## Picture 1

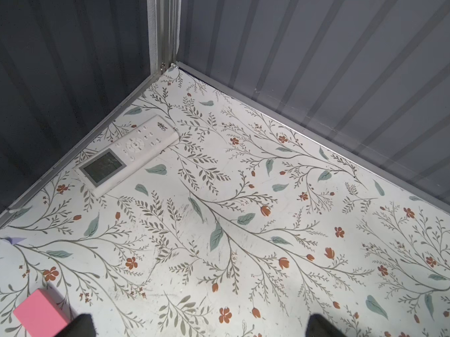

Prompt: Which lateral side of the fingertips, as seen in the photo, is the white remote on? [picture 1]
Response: Left

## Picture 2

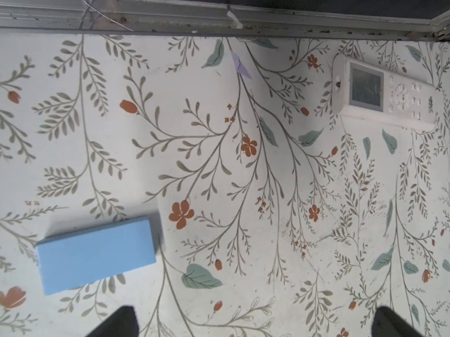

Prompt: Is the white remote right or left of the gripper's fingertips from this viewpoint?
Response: Right

